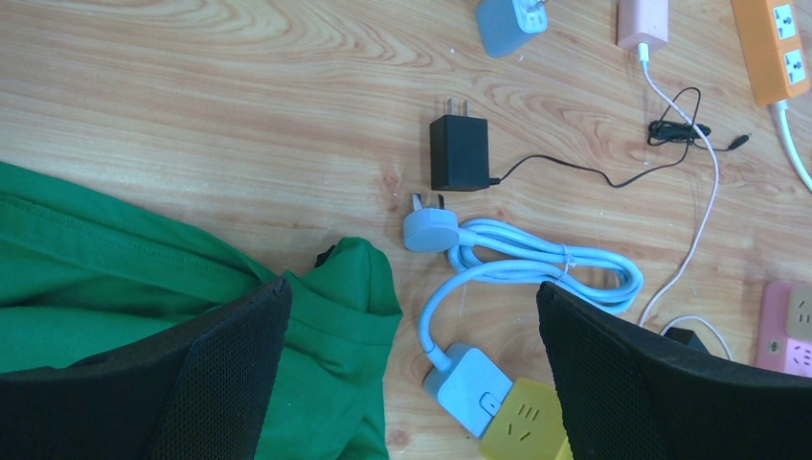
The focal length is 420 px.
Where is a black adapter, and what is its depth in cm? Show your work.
Pixel: (458, 131)
Edges: (459, 115), (461, 190)
Size in the image = sqrt((461 - 459)**2 + (190 - 115)**2) = 75 px
Real size ~ 5.1 cm
Distance from the camera = focal length * real size / size in the image = 420 * 5.1 / 75 = 28.6 cm
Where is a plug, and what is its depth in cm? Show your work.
Pixel: (469, 387)
Edges: (447, 411), (491, 362)
Size in the image = sqrt((491 - 447)**2 + (411 - 362)**2) = 66 px
Real size ~ 4.3 cm
Distance from the camera = focal length * real size / size in the image = 420 * 4.3 / 66 = 27.4 cm
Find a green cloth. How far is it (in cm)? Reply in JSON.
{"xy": [114, 272], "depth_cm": 20.6}
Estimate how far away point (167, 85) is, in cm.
23.1
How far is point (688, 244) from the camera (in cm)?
41.1
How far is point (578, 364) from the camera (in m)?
0.110
